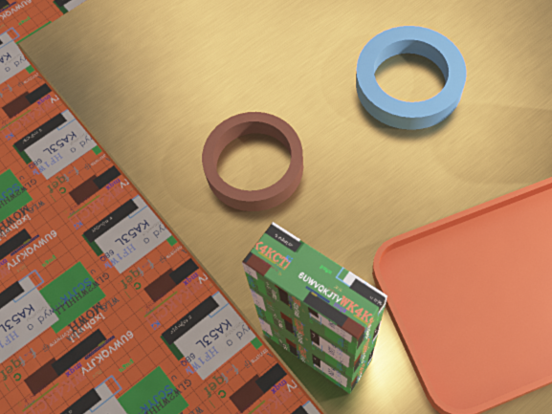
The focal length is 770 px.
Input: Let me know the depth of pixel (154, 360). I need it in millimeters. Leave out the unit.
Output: 1639
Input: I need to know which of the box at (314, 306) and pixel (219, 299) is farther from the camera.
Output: pixel (219, 299)
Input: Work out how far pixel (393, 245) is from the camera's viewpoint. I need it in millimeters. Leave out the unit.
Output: 707
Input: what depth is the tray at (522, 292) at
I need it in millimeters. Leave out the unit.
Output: 691
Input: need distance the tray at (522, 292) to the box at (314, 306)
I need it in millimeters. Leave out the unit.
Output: 275
